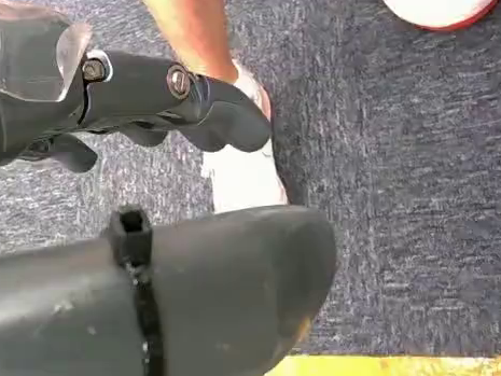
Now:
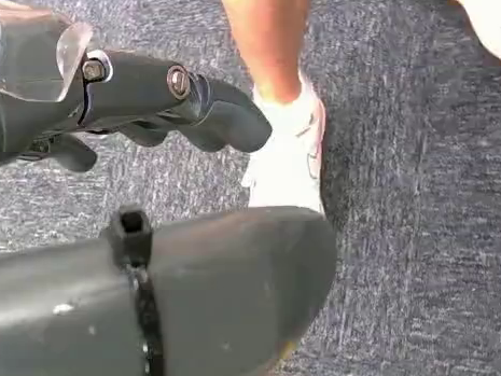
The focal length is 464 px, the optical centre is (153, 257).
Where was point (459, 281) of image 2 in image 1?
[418, 229]
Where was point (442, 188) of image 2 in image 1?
[387, 147]
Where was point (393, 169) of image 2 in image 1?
[341, 138]
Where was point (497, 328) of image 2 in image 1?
[460, 265]
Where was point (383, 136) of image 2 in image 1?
[325, 110]
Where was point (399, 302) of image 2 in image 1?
[368, 259]
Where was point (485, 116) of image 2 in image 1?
[412, 76]
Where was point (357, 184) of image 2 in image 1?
[310, 158]
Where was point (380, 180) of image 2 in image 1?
[331, 150]
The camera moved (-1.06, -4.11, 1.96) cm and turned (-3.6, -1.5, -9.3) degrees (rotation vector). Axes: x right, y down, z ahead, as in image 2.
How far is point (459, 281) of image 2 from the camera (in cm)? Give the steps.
Match in image 1: (418, 229)
Lens distortion: small
Without the rotation = (418, 229) rotated by (3.6, 1.5, 9.3) degrees = (439, 244)
Parallax in y = 244 - 281 = -37 px
Pixels from centre = 244 - 257 = -13 px
Depth = (focal length * move down - pixels from centre * move ahead) / parallax = (464 * (-4.11) - (-13) * 1.96) / (-37) = (-1907.04 - (-25.48)) / (-37) = -1881.56 / (-37) = 50.9 cm
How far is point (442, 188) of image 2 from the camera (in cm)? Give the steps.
Match in image 1: (387, 147)
Lens distortion: small
Without the rotation = (387, 147) rotated by (3.6, 1.5, 9.3) degrees = (424, 156)
Parallax in y = 156 - 188 = -32 px
Pixels from centre = 156 - 257 = -101 px
Depth = (focal length * move down - pixels from centre * move ahead) / parallax = (464 * (-4.11) - (-101) * 1.96) / (-32) = (-1907.04 - (-197.96)) / (-32) = -1709.08 / (-32) = 53.4 cm
